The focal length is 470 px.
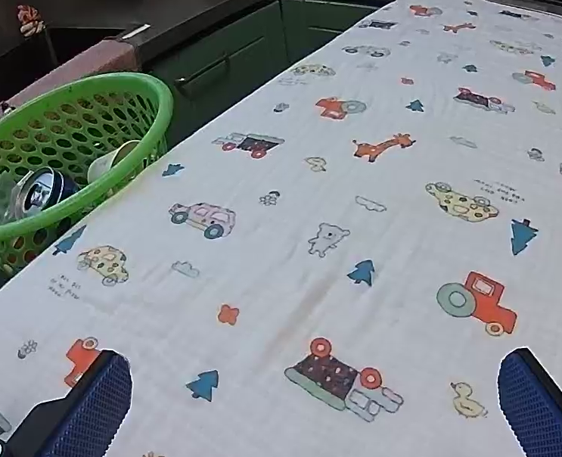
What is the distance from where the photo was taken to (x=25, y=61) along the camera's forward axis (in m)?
0.868

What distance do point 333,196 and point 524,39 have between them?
36.1 cm

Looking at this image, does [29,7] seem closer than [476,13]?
No

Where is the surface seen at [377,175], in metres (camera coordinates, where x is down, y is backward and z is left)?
(-0.038, -0.322, -0.068)

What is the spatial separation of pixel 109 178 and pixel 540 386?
0.333m

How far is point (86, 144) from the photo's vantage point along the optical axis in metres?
0.552

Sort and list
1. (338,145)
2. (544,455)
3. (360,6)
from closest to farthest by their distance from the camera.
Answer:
(544,455), (338,145), (360,6)

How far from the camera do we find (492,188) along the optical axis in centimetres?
29.3

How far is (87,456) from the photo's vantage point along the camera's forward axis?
86mm

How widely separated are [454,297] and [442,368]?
0.044 m

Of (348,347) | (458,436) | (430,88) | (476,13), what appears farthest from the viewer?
(476,13)

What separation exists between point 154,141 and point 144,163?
0.021m

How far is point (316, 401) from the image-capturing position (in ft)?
0.686

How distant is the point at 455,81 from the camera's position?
40.6 centimetres

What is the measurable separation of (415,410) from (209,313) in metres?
0.123

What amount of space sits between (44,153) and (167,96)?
21.9 centimetres

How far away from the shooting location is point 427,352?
0.217 m

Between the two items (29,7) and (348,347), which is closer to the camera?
(348,347)

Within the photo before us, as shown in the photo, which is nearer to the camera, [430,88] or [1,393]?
[1,393]

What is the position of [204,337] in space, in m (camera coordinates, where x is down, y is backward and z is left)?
(0.059, -0.245, 0.042)

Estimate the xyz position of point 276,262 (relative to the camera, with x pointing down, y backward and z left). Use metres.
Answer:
(0.020, -0.277, 0.003)

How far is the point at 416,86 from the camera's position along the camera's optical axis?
407 millimetres

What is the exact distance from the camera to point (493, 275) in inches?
9.56
